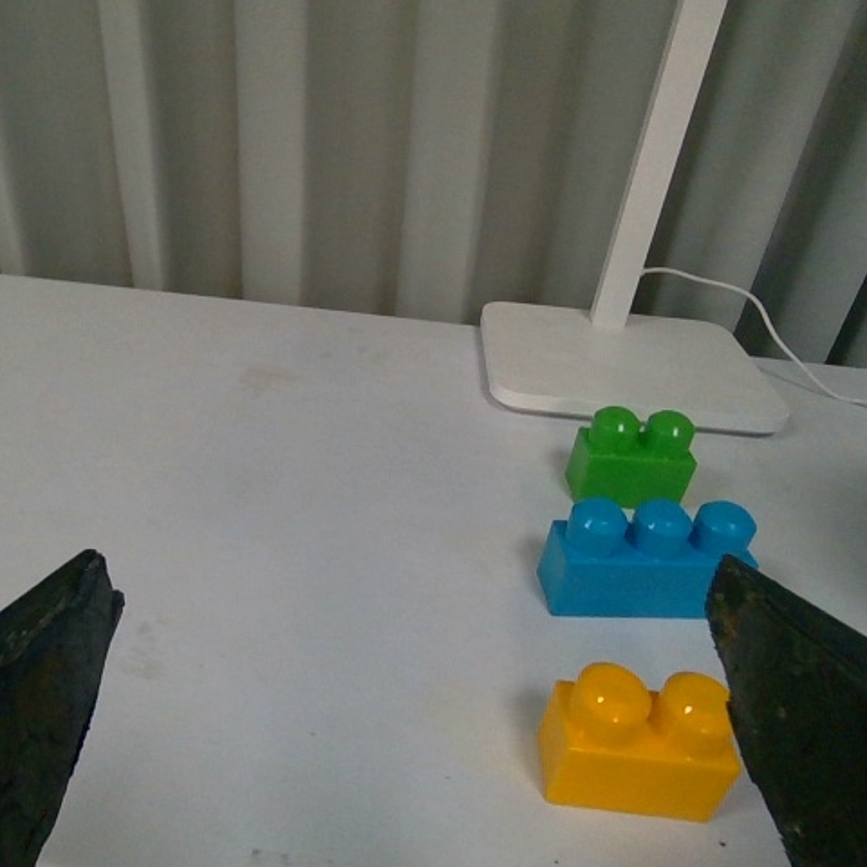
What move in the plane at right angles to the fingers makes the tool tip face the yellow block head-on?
right by 9.4 cm, down by 15.6 cm
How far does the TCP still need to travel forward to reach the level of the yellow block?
8.8 cm
